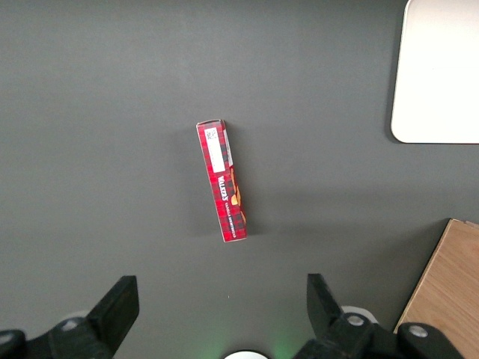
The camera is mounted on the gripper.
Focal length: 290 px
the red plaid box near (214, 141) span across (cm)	4
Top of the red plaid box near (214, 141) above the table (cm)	10
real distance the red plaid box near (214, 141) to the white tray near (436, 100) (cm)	43
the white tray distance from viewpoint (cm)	54
